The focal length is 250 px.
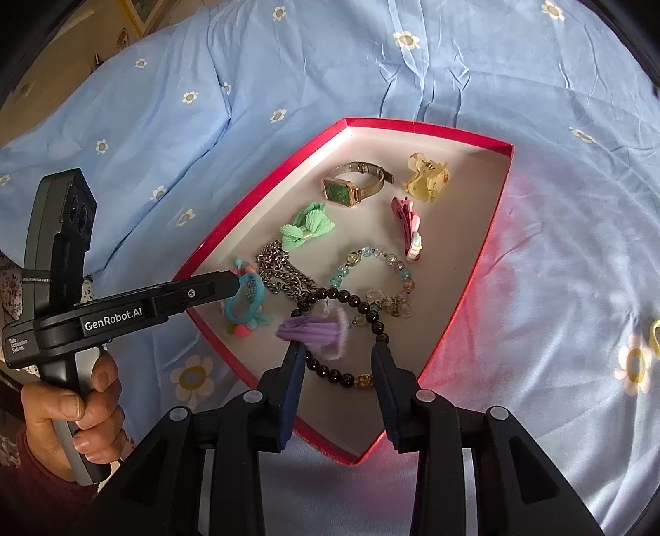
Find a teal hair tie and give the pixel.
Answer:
(243, 300)

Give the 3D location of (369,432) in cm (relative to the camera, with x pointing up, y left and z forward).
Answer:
(-7.8, -1.8, 11.4)

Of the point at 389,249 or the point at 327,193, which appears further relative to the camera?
the point at 327,193

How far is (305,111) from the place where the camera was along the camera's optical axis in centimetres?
43.0

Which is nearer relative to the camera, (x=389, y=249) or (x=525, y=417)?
(x=525, y=417)

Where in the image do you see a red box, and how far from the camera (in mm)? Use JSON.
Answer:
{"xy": [495, 215], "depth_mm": 135}

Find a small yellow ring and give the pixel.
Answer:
(654, 336)

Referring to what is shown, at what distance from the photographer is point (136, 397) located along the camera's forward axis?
0.625 feet

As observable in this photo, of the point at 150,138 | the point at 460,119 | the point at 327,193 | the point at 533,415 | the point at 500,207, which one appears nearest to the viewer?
the point at 533,415

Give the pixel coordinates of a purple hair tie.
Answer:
(313,330)

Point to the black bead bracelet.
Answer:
[363, 309]

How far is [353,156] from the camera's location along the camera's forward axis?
0.858ft

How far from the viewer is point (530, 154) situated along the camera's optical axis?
185mm

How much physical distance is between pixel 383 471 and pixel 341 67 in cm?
57.7

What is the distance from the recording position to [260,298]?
0.17 metres

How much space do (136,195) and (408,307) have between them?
647mm

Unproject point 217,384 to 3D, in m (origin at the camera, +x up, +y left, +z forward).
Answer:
(-0.075, 0.087, 0.162)

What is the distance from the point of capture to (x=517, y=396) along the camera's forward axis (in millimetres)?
96

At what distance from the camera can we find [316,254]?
197mm

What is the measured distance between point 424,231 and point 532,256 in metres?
0.09

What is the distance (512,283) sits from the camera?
0.440ft

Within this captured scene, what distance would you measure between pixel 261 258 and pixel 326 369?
4.45 inches
